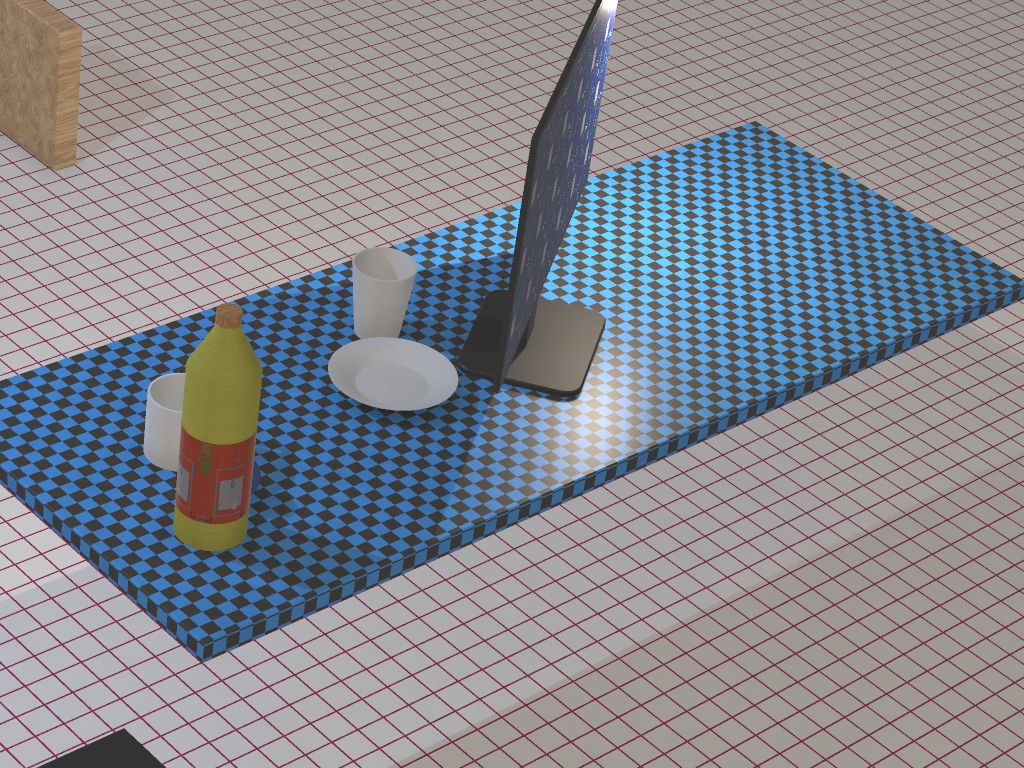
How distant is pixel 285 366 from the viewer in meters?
3.591

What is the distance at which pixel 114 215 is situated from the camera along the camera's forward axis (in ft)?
16.466

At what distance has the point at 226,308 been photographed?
311.1cm

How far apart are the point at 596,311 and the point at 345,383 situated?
41.8 centimetres

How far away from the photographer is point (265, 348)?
3.620 meters

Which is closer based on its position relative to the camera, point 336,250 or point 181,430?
point 181,430

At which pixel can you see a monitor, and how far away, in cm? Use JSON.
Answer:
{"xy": [542, 226], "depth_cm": 346.4}

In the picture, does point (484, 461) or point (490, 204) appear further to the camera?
point (490, 204)

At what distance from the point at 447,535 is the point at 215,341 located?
0.410 meters

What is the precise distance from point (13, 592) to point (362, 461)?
87.8cm

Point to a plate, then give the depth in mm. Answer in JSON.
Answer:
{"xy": [393, 373], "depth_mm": 3603}

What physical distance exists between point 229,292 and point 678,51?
1.457 meters

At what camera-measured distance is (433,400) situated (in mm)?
3544

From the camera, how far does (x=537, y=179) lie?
329.5 centimetres

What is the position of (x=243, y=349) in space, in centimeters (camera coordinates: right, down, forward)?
(-30.6, -3.9, 312.2)

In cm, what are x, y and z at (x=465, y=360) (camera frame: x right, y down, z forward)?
(-6.2, -3.1, 364.1)

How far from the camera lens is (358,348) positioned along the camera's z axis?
3618 millimetres

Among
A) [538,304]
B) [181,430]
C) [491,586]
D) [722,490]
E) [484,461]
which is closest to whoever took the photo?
[181,430]

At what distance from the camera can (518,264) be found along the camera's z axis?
10.856 feet
